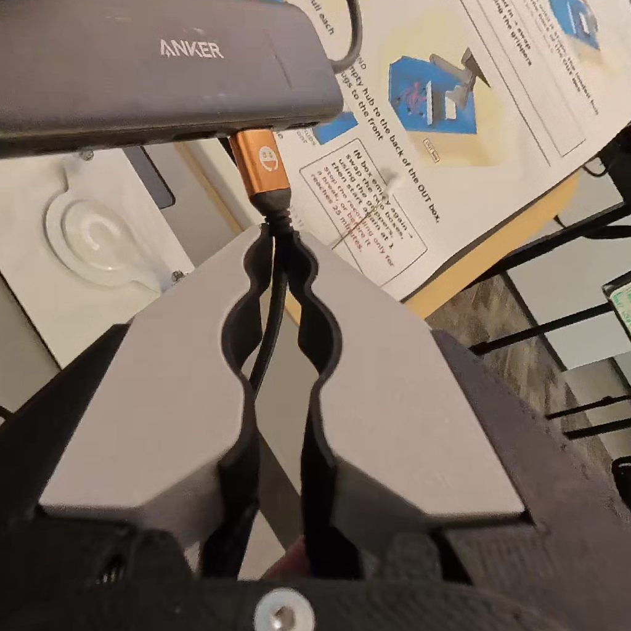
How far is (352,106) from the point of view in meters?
0.297

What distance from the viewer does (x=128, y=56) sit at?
102 millimetres

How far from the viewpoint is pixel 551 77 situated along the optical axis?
1.111 feet

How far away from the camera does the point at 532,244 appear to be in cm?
180.7

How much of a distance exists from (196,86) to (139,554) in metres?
0.100

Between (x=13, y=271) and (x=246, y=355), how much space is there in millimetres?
293

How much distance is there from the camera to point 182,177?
19.99 inches

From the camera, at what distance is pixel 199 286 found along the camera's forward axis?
104mm

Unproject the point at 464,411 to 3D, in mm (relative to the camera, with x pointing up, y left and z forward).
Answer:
(-15, -23, 81)

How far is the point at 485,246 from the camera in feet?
1.083

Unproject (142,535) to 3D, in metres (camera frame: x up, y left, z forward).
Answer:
(-0.026, 0.021, 0.061)

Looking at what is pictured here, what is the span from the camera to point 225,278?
107 mm

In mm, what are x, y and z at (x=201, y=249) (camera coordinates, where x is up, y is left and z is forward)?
(69, 116, 489)

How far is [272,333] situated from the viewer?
0.142 meters
